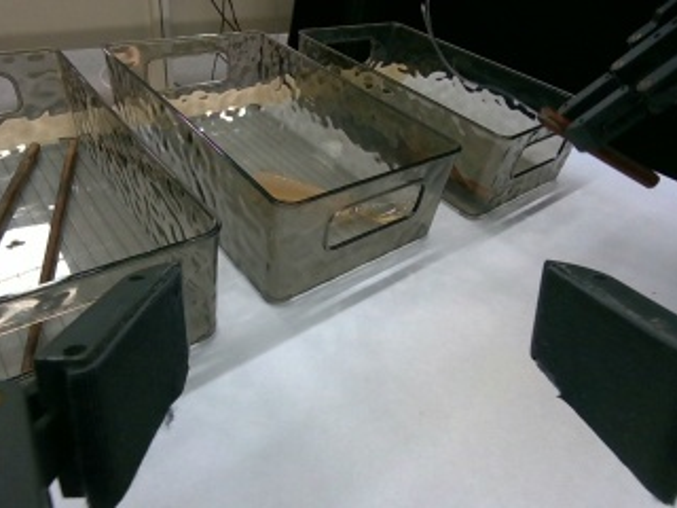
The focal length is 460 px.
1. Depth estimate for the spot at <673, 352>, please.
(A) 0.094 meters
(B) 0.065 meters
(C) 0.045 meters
(B) 0.065 meters
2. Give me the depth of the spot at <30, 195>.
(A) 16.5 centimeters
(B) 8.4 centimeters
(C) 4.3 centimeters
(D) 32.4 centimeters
(D) 32.4 centimeters
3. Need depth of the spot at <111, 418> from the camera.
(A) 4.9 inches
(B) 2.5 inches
(B) 2.5 inches
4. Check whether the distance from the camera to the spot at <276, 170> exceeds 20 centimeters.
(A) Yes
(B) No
(A) Yes
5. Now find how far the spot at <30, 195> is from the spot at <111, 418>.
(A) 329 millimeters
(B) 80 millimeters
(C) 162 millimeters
(A) 329 millimeters
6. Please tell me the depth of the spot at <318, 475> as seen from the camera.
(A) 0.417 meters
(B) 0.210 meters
(B) 0.210 meters
